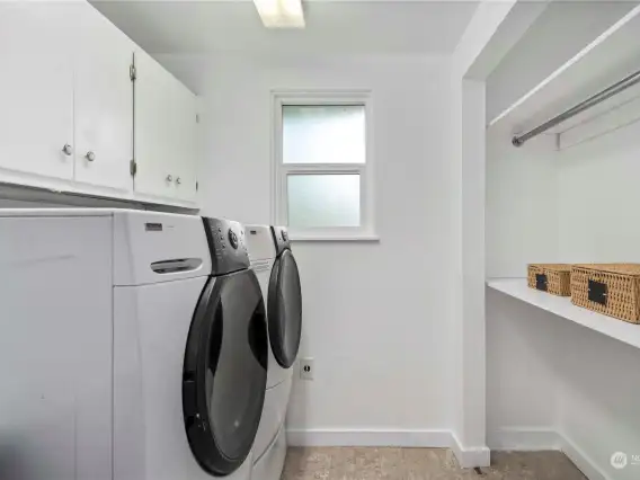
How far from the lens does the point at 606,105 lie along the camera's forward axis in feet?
5.27

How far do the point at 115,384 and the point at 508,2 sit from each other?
1.76m

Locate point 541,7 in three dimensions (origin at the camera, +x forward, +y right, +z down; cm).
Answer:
(134, 83, -87)

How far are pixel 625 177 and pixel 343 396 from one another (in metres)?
1.91

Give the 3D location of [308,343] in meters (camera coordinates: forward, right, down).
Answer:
(2.31, -0.07, 0.65)

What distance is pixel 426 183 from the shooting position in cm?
226

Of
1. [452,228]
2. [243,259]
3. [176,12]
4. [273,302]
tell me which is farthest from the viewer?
[452,228]

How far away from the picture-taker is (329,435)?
2.27 m

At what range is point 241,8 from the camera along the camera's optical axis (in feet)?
5.95

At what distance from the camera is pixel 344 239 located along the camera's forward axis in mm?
2289

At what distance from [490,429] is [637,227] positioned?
1.40m

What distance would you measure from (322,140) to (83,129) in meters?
1.40

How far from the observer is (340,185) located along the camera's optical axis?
7.96 feet

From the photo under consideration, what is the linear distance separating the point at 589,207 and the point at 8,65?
99.0 inches

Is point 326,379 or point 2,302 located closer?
point 2,302

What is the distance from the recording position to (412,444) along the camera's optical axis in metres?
2.23

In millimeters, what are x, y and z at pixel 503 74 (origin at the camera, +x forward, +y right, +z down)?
(2183, 1106, -995)

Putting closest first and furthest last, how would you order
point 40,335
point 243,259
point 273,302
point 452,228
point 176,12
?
point 40,335 < point 243,259 < point 273,302 < point 176,12 < point 452,228

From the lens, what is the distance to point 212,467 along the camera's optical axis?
879 millimetres

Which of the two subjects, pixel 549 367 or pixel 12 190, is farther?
pixel 549 367

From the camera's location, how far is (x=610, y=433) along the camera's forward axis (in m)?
1.75

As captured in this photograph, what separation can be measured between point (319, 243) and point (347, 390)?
931 millimetres

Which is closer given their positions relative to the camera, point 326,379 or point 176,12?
point 176,12
